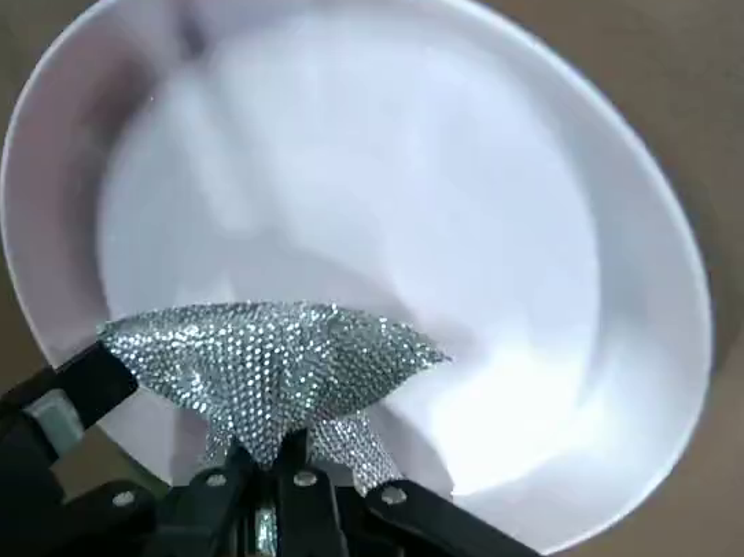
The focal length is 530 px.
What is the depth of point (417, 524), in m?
0.093
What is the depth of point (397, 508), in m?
0.098
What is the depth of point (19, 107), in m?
0.136
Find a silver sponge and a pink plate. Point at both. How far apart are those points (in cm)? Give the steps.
Silver sponge: pixel (265, 361), depth ≈ 12.3 cm
Pink plate: pixel (413, 191), depth ≈ 13.1 cm
Difference across the image ≈ 5.4 cm
Depth difference = 13.1 − 12.3 = 0.8 cm
Distance = √(difference across the image² + depth difference²) = √(5.4² + 0.8²) = 5.5 cm
